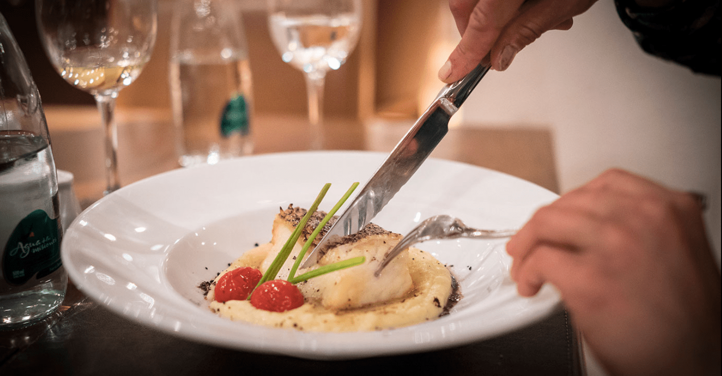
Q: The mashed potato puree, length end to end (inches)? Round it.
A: approximately 5 inches
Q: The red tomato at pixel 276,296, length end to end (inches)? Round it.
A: approximately 1 inch
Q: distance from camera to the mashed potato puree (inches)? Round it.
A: approximately 14 inches
